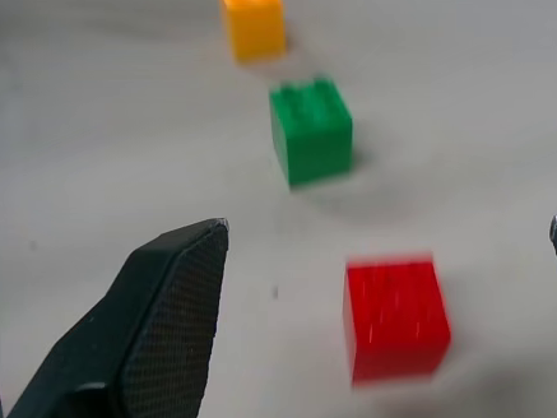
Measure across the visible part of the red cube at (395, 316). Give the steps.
True span ≈ 4.1 cm
Edges: (387, 258), (404, 377)
Apparent span = sqrt((404 - 387)^2 + (377 - 258)^2) = 120 px
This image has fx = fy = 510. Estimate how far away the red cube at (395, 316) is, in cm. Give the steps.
Distance = focal length * true span / apparent span = 510 * 4.1 / 120 = 17.4 cm
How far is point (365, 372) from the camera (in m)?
0.168
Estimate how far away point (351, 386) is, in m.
0.172
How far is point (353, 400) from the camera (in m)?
0.169
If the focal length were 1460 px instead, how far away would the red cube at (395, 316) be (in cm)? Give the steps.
Distance = focal length * true span / apparent span = 1460 * 4.1 / 120 = 49.9 cm
